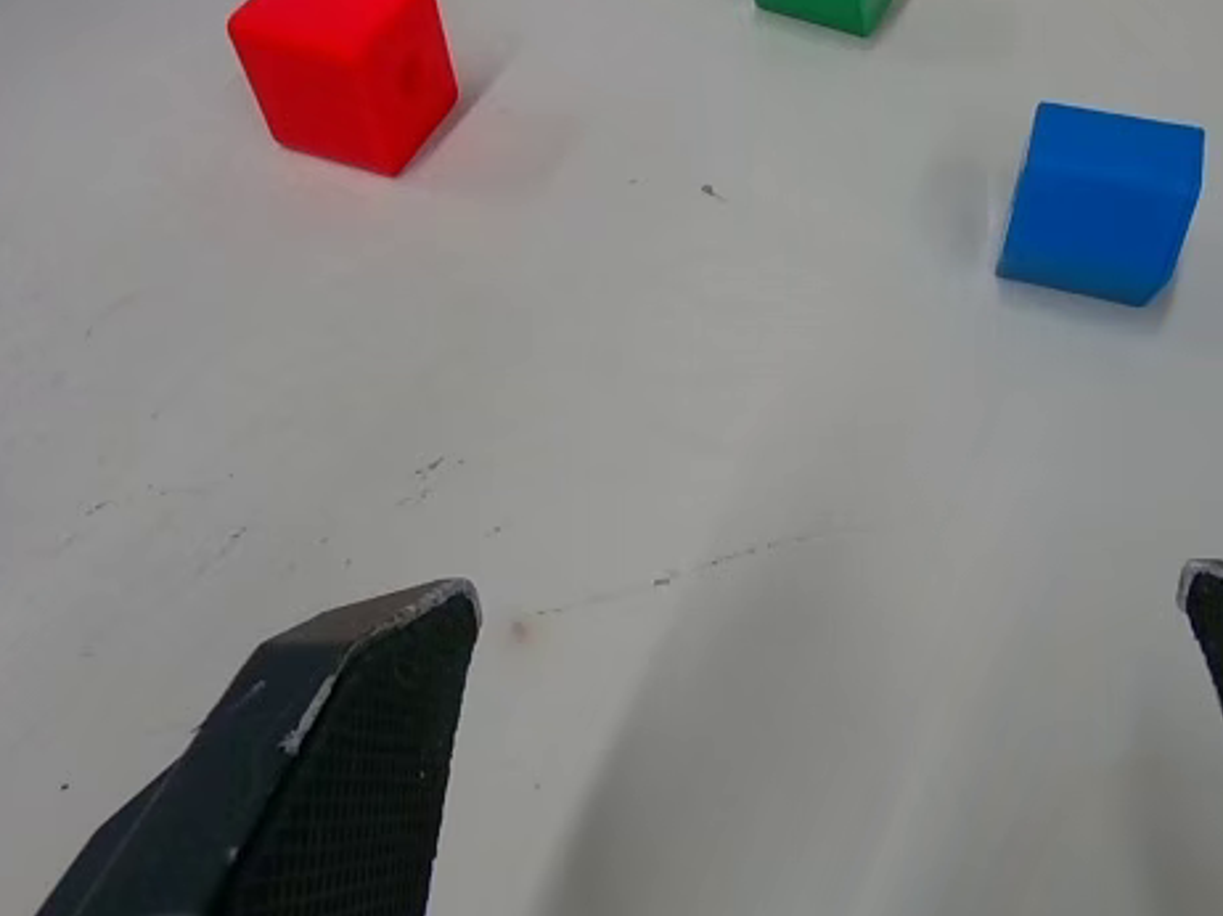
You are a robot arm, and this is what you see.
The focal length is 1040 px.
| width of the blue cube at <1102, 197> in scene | 0.029 metres. |
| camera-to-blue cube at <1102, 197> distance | 0.172 metres. |
